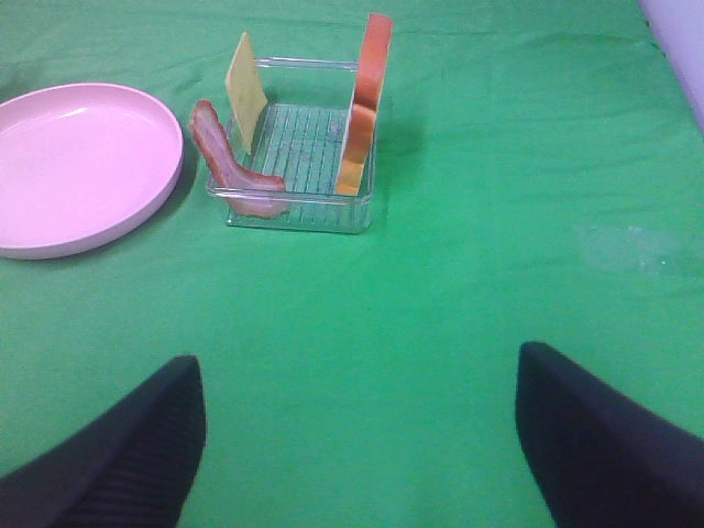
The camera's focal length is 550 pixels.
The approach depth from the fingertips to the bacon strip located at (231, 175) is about 0.346 m.
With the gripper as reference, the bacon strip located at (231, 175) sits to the left.
